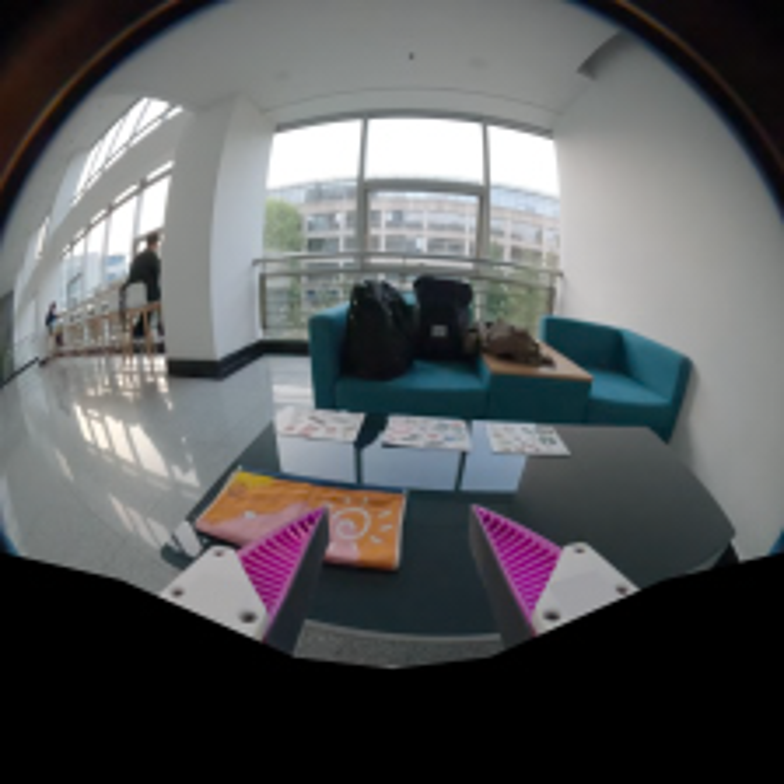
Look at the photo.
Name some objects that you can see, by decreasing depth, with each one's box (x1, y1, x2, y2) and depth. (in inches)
1. wooden chair: [133, 301, 161, 357], 107.1 in
2. black backpack: [413, 276, 472, 360], 58.4 in
3. teal sofa: [539, 315, 690, 441], 52.5 in
4. brown bag: [476, 318, 553, 368], 46.4 in
5. teal sofa: [308, 304, 486, 420], 45.3 in
6. black backpack: [343, 280, 416, 382], 44.3 in
7. wooden side table: [483, 343, 592, 424], 43.0 in
8. sticker sheet: [276, 406, 364, 441], 30.9 in
9. sticker sheet: [382, 416, 472, 452], 30.1 in
10. sticker sheet: [486, 424, 570, 455], 28.8 in
11. orange cloth: [196, 469, 406, 570], 17.8 in

